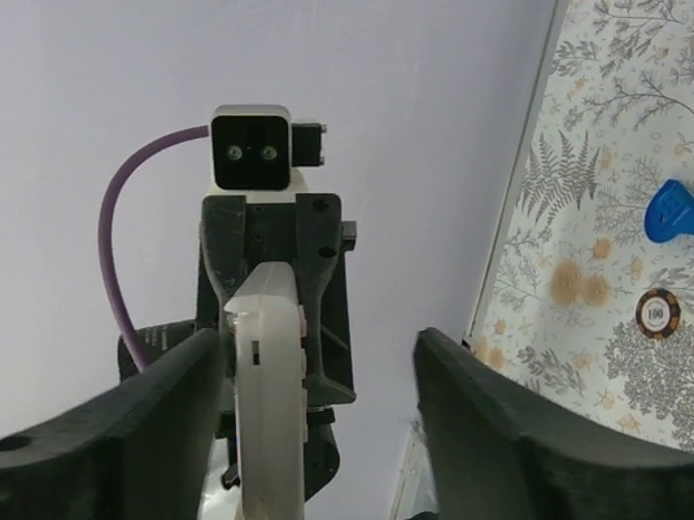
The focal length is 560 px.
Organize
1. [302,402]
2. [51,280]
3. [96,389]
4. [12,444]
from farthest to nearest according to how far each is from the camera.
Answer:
[96,389] → [51,280] → [302,402] → [12,444]

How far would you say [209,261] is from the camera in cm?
23.7

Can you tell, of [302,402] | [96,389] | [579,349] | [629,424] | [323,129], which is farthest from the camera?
[96,389]

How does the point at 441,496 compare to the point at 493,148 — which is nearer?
the point at 441,496

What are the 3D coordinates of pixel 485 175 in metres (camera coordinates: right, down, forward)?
(0.181, -0.110, 0.747)

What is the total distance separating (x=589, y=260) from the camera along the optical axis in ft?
1.743

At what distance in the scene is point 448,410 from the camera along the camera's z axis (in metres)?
0.112

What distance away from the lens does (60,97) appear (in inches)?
23.07

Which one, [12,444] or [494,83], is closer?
[12,444]

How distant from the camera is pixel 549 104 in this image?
614 mm

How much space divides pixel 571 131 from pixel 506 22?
200mm

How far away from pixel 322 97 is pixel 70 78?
275 millimetres

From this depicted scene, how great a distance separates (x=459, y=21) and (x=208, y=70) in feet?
0.995

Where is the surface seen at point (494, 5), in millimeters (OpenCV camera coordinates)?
(176, -304, 683)

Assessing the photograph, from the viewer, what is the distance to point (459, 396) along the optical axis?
4.01 inches

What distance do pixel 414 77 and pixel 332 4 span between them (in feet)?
0.420

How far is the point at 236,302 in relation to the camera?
0.114 metres

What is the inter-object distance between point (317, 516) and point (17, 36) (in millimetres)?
747

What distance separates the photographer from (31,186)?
23.77 inches

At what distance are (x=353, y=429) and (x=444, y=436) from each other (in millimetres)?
734

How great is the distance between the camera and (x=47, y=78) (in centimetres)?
57.7

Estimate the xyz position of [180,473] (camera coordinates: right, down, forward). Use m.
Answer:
(-0.032, 0.041, 0.105)

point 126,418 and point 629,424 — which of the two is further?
point 629,424
